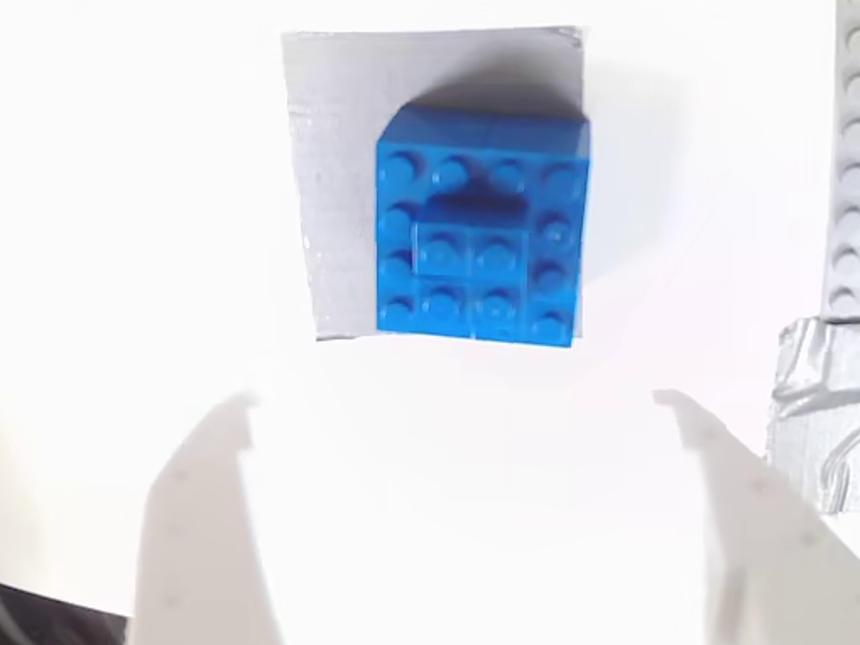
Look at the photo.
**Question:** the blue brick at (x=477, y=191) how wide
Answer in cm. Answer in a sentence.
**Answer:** The blue brick at (x=477, y=191) is roughly 3.2 centimeters across.

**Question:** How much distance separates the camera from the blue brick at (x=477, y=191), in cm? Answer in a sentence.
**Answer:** The camera sees the blue brick at (x=477, y=191) at a depth of 14.0 centimeters.

